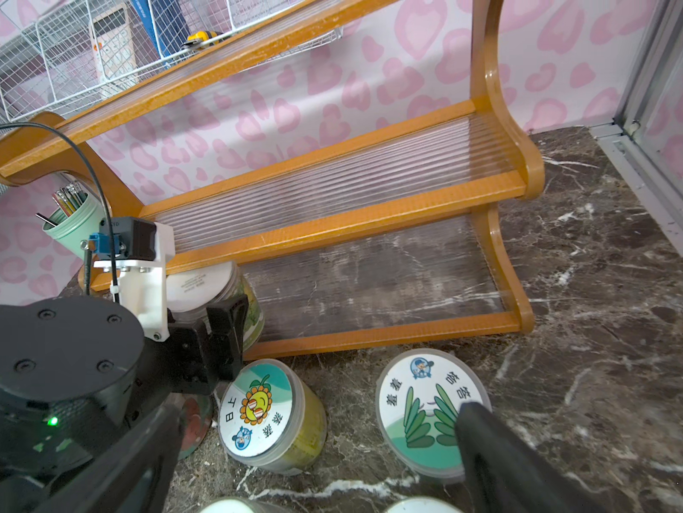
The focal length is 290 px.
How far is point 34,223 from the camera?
638 millimetres

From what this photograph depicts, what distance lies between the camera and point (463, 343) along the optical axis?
336mm

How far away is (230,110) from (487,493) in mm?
645

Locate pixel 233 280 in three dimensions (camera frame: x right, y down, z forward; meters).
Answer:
(-0.116, 0.024, 0.296)

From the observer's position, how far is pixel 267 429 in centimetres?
24.9

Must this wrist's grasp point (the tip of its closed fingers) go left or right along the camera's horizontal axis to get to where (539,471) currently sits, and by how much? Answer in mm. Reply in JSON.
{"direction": "right", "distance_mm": 53}

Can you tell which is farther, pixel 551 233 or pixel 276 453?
pixel 551 233

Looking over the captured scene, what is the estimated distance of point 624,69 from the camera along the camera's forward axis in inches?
18.76

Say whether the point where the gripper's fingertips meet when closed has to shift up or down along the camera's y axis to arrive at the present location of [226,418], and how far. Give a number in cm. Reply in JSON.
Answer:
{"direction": "down", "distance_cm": 9.2}

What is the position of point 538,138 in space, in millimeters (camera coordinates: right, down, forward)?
(320, -180, 503)

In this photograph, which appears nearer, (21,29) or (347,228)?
(347,228)

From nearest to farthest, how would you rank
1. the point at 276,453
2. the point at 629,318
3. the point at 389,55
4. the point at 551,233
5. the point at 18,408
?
1. the point at 18,408
2. the point at 276,453
3. the point at 629,318
4. the point at 551,233
5. the point at 389,55

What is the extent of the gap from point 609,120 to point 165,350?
703mm

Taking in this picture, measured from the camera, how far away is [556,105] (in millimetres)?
519

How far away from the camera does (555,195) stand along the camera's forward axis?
16.78 inches

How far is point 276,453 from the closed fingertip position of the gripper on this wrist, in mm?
193

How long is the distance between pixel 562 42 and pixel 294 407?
0.594 m

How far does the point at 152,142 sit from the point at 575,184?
2.623 feet

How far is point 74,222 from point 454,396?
697 millimetres

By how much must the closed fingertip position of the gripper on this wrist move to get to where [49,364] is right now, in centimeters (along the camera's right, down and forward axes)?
(-12.0, -0.7, 1.9)

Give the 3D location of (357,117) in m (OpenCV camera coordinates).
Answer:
(0.028, -0.249, 0.559)

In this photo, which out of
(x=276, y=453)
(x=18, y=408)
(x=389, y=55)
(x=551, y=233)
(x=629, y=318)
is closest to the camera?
(x=18, y=408)

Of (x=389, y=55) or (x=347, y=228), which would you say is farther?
(x=389, y=55)

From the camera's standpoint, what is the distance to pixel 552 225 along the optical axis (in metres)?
0.399

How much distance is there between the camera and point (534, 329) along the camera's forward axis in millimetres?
327

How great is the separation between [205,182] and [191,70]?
1.613 feet

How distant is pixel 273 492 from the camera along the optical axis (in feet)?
0.963
